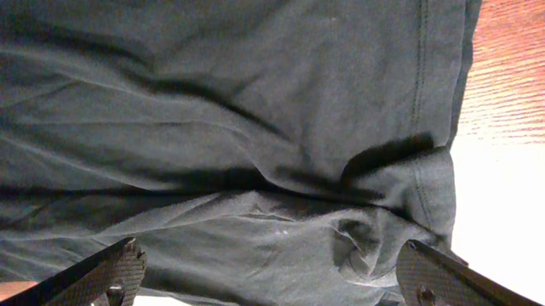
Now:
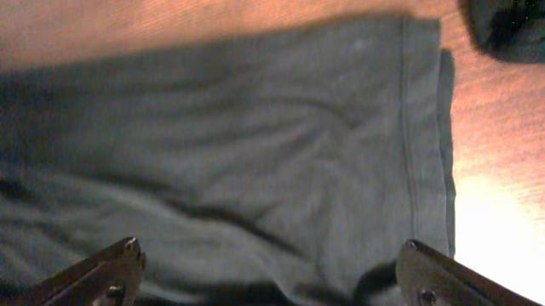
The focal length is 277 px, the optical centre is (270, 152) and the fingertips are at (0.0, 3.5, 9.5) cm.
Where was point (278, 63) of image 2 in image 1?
out of view
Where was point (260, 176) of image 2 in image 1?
[238, 40]
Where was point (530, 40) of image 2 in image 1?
out of view
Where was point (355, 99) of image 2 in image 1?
out of view
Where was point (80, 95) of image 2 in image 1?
out of view
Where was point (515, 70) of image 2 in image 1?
out of view
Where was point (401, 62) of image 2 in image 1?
out of view
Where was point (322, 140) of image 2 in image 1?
out of view
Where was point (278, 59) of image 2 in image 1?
out of view
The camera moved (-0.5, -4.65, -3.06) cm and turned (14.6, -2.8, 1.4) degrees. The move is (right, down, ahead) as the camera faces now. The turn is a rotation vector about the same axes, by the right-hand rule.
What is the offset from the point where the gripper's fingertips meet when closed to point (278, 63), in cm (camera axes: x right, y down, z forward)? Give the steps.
In image 1: out of view, so can't triangulate
Estimated depth ≈ 22.1 cm
Right of the camera = (x - centre x) * depth / focal length = (278 - 270) * 22.1 / 277 = 0.6 cm
Down from the camera = (y - centre y) * depth / focal length = (63 - 152) * 22.1 / 277 = -7.1 cm
From the fingertips = (right, down, depth) - fingertips = (0.6, -7.1, 22.1) - (0.0, 3.5, 9.5) = (0.6, -10.6, 12.6) cm
Would the fingertips close on that exact spot? no
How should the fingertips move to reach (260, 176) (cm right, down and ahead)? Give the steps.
In image 1: (238, 40)
Lens distortion: small
Without the rotation = (238, 40) rotated by (-14.6, 2.8, -1.4) degrees = (252, 117)
Parallax in y = 117 - 176 = -59 px
Pixels from centre = 117 - 152 = -35 px
Depth = (focal length * move down - pixels from centre * move ahead) / parallax = (277 * (-4.65) - (-35) * (-3.06)) / (-59) = (-1288.05 - 107.1) / (-59) = -1395.15 / (-59) = 23.6 cm
Right of the camera = (x - centre x) * depth / focal length = (260 - 270) * 23.6 / 277 = -0.9 cm
Down from the camera = (y - centre y) * depth / focal length = (176 - 152) * 23.6 / 277 = 2.0 cm
From the fingertips = (right, down, depth) - fingertips = (-0.9, 2.0, 23.6) - (0.0, 3.5, 9.5) = (-0.9, -1.5, 14.1) cm
Would the fingertips close on that exact spot? no
